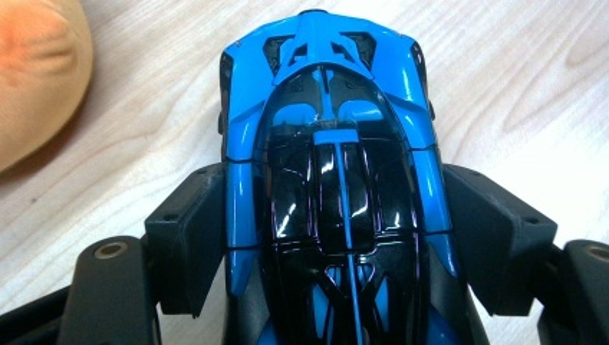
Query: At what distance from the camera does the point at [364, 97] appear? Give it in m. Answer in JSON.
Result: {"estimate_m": 0.087}
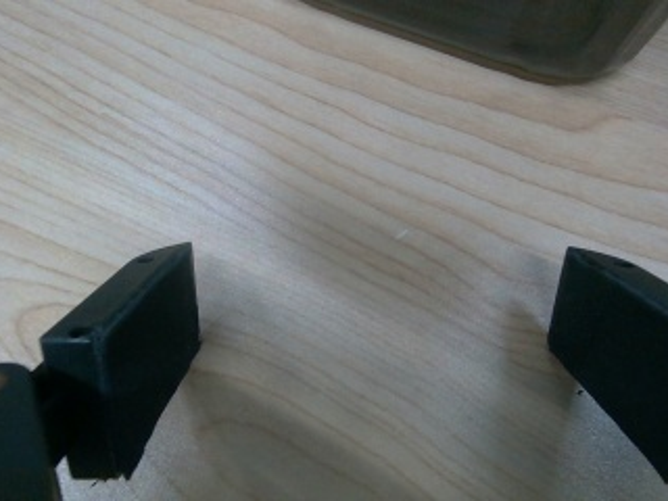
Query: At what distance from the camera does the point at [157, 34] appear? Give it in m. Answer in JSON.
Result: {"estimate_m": 0.150}
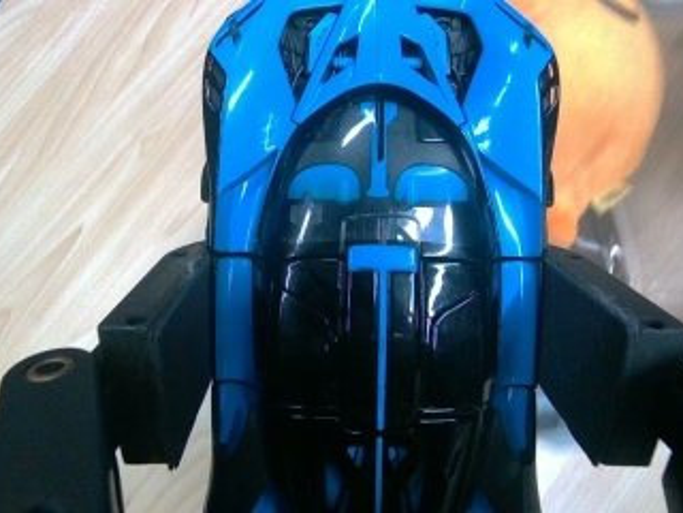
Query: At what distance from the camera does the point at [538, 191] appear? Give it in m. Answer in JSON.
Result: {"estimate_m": 0.089}
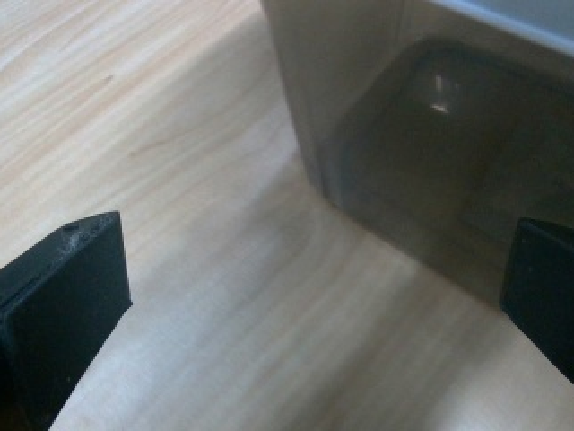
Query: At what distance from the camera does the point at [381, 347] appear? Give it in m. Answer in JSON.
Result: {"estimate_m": 0.146}
